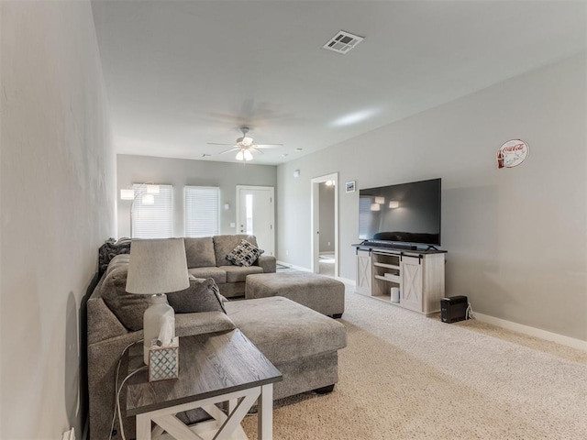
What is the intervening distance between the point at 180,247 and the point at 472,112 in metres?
3.88

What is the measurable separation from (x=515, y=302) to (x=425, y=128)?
247cm

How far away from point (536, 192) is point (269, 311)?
297 centimetres

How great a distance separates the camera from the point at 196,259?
5.20 meters

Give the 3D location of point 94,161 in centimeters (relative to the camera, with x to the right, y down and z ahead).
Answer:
(-159, -47, 256)

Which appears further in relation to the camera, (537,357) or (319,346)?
(537,357)

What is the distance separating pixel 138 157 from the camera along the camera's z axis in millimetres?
7289

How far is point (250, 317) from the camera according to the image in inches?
92.7

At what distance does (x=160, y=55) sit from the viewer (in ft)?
9.61

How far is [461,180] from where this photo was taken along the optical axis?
13.2 ft

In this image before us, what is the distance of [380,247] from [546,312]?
79.4 inches

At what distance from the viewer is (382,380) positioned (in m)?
2.39

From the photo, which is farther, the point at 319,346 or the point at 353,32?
the point at 353,32

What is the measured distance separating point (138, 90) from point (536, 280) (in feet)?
15.8

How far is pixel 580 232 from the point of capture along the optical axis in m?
2.98

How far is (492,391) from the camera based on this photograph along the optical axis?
224cm

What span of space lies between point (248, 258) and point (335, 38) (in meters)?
3.56

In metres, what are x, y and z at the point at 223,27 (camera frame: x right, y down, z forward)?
(-0.55, -1.51, 2.51)

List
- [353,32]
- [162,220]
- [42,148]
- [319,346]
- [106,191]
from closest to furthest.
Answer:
[42,148]
[319,346]
[353,32]
[106,191]
[162,220]

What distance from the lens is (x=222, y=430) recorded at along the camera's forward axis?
1301 millimetres

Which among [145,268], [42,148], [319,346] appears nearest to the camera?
[42,148]

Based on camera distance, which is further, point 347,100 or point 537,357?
point 347,100

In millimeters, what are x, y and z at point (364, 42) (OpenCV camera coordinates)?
(606, -1512, 2732)
